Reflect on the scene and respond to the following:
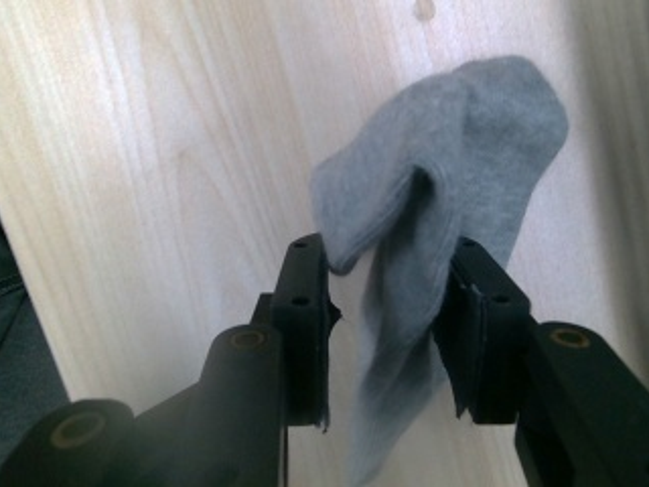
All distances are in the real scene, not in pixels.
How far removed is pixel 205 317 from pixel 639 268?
13.2 centimetres

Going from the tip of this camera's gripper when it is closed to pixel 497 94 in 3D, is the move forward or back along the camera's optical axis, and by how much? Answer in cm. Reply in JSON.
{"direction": "back", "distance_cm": 1.7}

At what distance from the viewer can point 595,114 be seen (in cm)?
11.7

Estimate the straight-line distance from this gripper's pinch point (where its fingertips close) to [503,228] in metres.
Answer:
0.04

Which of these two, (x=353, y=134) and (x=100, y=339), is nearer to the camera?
(x=353, y=134)

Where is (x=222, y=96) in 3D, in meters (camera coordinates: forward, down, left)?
(0.131, -0.044, 0.030)

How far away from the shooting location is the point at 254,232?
5.40 inches

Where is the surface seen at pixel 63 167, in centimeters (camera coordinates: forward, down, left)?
(14.3, -2.4, 8.3)

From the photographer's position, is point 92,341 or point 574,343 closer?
point 574,343

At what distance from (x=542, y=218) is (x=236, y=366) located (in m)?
0.10

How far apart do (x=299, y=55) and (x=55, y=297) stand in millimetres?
113

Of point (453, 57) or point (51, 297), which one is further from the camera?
point (51, 297)

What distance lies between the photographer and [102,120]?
0.454 feet

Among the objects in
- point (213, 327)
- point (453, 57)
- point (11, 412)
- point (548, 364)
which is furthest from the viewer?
point (11, 412)

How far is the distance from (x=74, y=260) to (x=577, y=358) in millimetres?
148

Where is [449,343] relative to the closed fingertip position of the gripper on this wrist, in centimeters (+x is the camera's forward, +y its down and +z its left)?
(-2.5, 1.1, -1.2)

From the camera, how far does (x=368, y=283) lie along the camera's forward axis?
0.392 ft

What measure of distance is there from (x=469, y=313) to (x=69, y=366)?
0.466ft

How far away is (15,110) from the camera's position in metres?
0.14

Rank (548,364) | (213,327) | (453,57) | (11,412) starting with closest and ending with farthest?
(548,364) < (453,57) < (213,327) < (11,412)

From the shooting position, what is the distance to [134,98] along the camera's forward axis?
135 mm

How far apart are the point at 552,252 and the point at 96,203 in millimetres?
142

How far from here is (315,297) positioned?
78 mm

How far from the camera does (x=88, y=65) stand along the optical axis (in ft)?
0.45

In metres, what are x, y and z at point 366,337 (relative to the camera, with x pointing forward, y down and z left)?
(0.125, 0.027, -0.012)

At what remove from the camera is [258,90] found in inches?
5.09

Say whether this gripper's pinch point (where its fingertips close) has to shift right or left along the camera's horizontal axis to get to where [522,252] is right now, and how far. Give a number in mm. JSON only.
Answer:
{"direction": "right", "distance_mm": 44}
